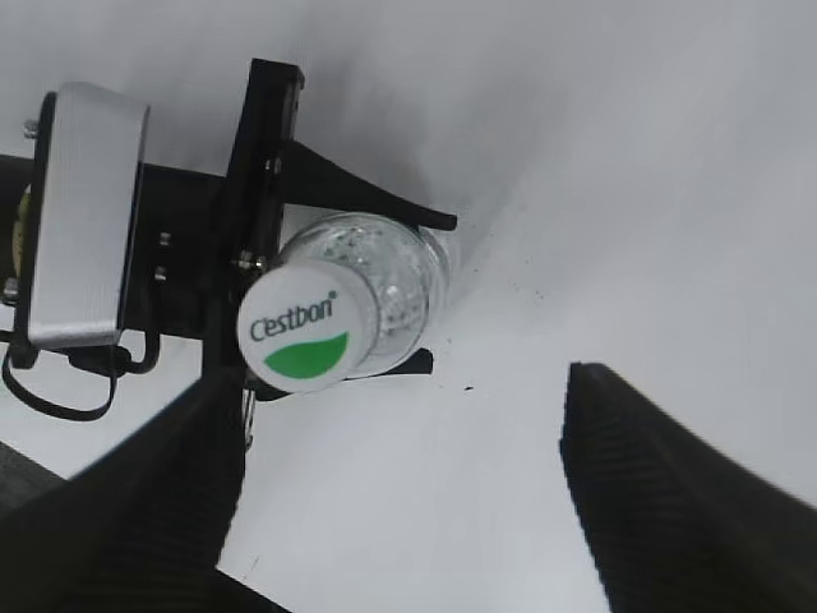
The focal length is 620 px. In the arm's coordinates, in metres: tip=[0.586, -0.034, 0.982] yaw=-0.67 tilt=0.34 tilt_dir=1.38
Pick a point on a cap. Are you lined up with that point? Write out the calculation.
Cap: pixel (304, 335)
Going straight down, the gripper lands at: (460, 282)
Error right in the image ≈ -0.028 m
Error up in the image ≈ 0.010 m (measured parallel to the ground, though from here the point appears below the landing spot)
Image right, in the arm's axes = (cos(yaw), sin(yaw)) = (cos(-0.67), sin(-0.67)) = (0.784, -0.621)
Image up, in the arm's axes = (-sin(yaw), cos(yaw)) = (0.621, 0.784)
Move = error right * image right + error up * image up = -0.028 * (0.784, -0.621) + 0.010 * (0.621, 0.784) = (-0.016, 0.025) m
Goal = tip + move = (0.586, -0.034) + (-0.016, 0.025) = (0.570, -0.009) m
Distance to move = sqrt((-0.016)^2 + 0.025^2) = 0.030 m
Lined up (within 0.02 m)? 0.030 >= 0.02, so no
